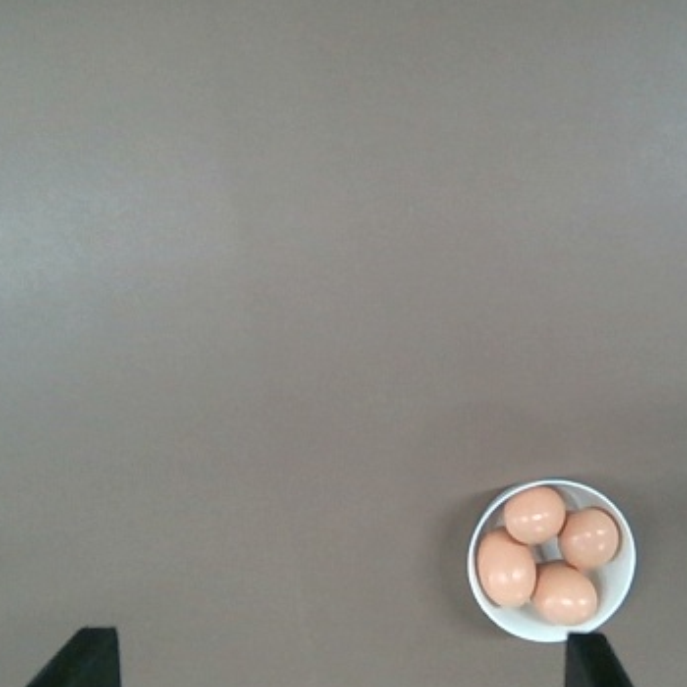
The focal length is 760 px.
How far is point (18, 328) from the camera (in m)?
0.556
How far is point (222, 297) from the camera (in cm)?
55.7
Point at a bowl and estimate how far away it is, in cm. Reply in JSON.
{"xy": [615, 576], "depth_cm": 54.8}
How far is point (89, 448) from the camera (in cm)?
56.7
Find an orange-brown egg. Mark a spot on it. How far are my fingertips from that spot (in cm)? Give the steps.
Where the fingertips would meet: at (349, 648), depth ≈ 16.4 cm
Orange-brown egg: at (566, 599), depth ≈ 52.6 cm
Forward = object depth − fingertip depth = 52.6 − 16.4 = 36.2 cm
Right of the fingertips ≈ 12.7 cm
Down from the fingertips ≈ 9.8 cm
Straight-line distance = √(forward² + right² + down²) = √(36.2² + 12.7² + 9.8²) = 39.6 cm
